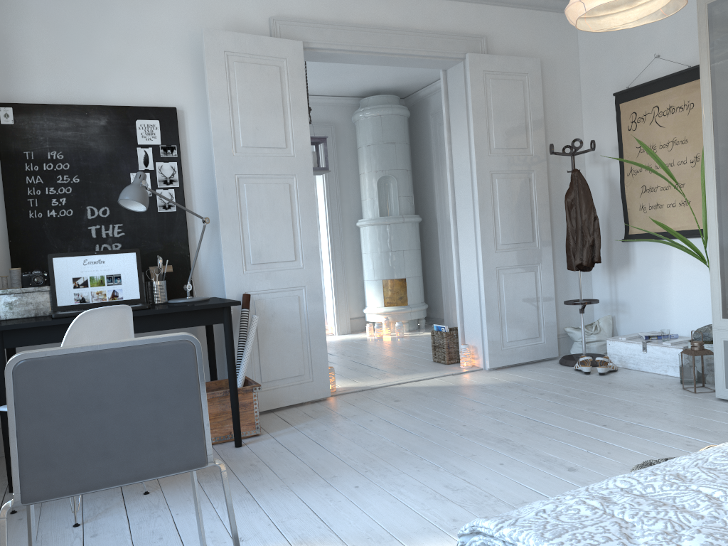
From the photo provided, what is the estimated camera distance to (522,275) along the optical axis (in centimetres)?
483

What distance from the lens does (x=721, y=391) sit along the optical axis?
344cm

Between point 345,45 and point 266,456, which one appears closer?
point 266,456

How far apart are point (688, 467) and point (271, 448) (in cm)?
250

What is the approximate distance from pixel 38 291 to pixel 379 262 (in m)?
4.43

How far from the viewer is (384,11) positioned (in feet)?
14.4

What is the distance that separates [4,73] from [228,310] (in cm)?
182

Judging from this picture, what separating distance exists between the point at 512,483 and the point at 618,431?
0.85 m

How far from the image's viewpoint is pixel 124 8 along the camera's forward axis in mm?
3695

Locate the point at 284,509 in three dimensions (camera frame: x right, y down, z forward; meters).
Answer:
(-0.31, 0.86, 2.41)

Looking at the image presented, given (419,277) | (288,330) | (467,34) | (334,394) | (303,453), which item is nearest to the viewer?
(303,453)

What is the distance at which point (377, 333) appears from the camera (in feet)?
22.7

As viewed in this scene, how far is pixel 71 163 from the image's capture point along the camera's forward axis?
3.54 metres

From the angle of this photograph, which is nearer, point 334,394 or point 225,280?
point 225,280

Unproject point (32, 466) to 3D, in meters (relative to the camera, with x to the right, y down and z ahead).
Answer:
(-0.76, 0.42, 1.44)

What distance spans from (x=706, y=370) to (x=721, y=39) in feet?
12.1

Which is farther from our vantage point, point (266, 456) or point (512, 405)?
point (512, 405)

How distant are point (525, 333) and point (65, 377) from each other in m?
3.92

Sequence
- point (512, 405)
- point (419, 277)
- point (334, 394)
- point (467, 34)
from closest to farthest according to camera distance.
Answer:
point (512, 405) → point (334, 394) → point (467, 34) → point (419, 277)

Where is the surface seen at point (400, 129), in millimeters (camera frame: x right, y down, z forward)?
(421, -1779, 7242)

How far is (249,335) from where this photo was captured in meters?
3.61

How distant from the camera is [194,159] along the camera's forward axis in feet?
12.7

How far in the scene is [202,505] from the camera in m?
2.51
